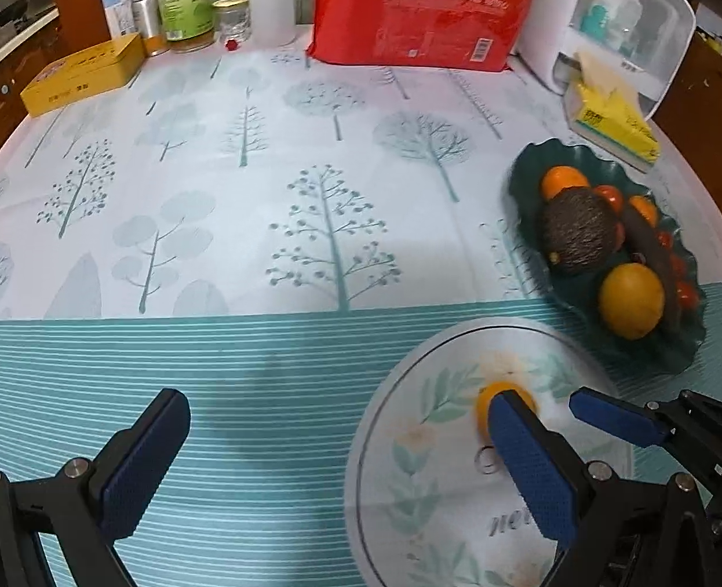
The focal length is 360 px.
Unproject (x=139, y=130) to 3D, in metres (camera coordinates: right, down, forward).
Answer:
(-0.218, -0.164, 0.278)

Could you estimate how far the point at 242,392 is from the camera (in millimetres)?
178

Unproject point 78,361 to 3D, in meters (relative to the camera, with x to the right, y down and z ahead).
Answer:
(-0.176, 0.044, 0.169)

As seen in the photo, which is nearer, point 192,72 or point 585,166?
point 585,166

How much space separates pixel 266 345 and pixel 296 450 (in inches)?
2.40

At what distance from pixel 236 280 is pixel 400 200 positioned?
0.431ft

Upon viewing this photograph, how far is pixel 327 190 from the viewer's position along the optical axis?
0.836 ft

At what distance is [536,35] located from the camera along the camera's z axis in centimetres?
38.1

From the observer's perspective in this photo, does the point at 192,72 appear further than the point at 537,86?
No

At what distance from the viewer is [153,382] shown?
172 millimetres

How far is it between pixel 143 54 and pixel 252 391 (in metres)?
0.51

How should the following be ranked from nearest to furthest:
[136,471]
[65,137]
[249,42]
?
1. [136,471]
2. [65,137]
3. [249,42]

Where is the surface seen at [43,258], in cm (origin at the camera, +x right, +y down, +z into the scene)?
(-25.2, -2.8, 19.8)

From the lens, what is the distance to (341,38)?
327 mm

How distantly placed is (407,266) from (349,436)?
0.368ft

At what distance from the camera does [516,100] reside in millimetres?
379

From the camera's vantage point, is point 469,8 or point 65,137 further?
point 469,8

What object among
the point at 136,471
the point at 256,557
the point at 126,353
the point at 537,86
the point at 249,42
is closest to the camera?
the point at 136,471

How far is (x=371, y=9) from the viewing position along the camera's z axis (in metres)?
0.29

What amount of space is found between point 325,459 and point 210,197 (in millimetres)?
197

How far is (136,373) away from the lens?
0.17 m

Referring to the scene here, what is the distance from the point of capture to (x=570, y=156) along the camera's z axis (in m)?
0.29

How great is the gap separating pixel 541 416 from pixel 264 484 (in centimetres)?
16.3
